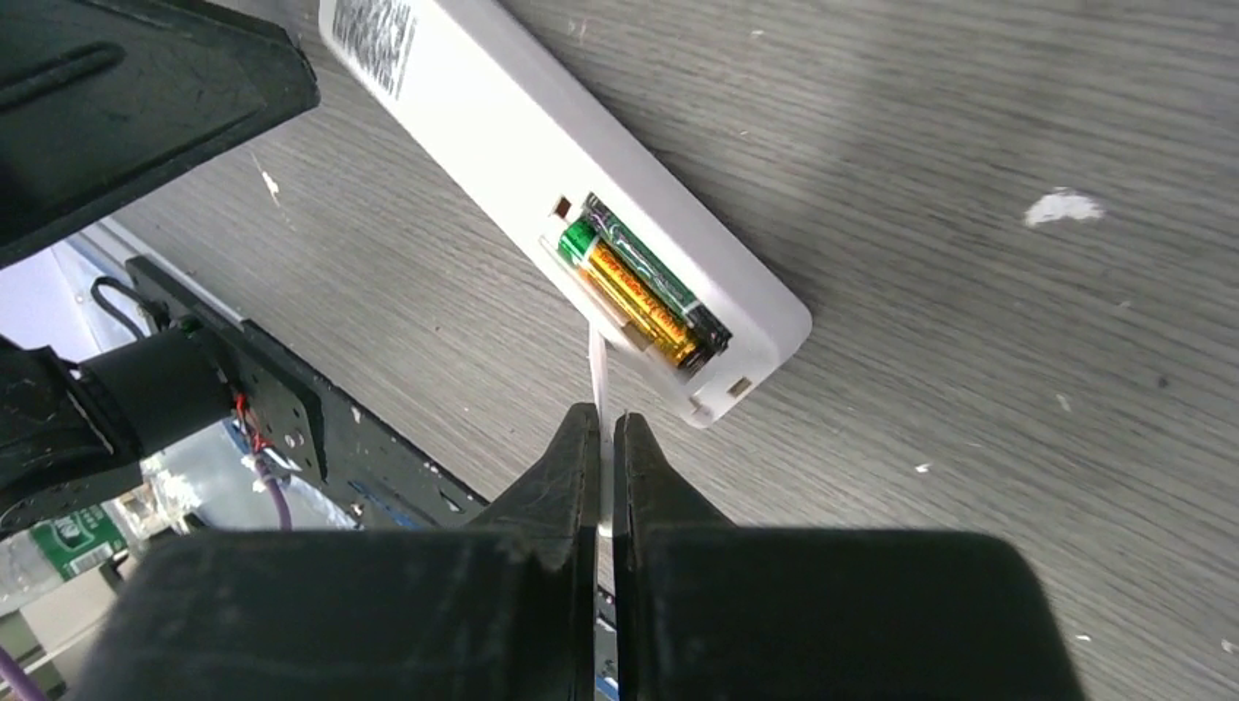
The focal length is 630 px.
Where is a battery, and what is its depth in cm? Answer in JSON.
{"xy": [586, 251], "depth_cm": 14.6}
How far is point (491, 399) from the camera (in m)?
0.237
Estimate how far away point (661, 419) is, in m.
0.187
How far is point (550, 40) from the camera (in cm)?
15.1
